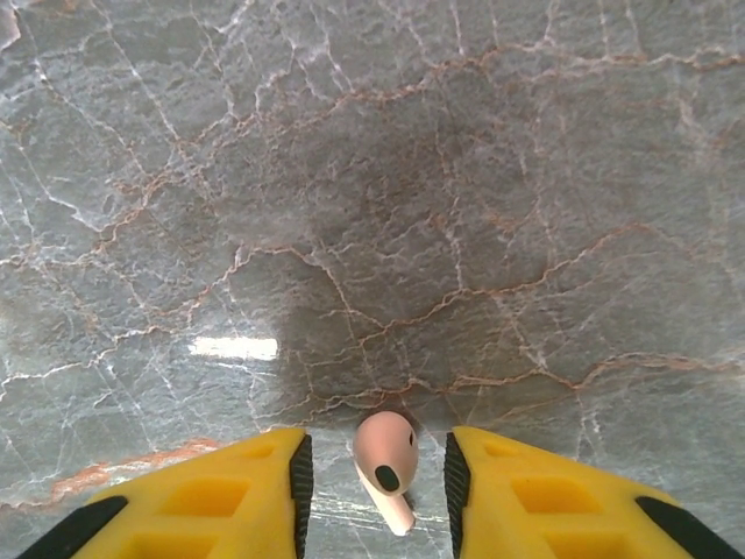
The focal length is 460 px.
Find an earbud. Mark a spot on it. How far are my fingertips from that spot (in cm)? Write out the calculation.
Where the fingertips would meet: at (379, 446), depth ≈ 9.3 cm
Earbud: at (387, 448), depth ≈ 9.2 cm
Ahead = object depth − fingertip depth = 9.2 − 9.3 = -0.1 cm
Right of the fingertips ≈ 0.2 cm
Down from the fingertips ≈ 0.0 cm
Distance = √(ahead² + right² + down²) = √((-0.1)² + 0.2² + 0.0²) = 0.2 cm
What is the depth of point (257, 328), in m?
0.096
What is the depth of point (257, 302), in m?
0.094
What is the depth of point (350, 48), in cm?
7.7
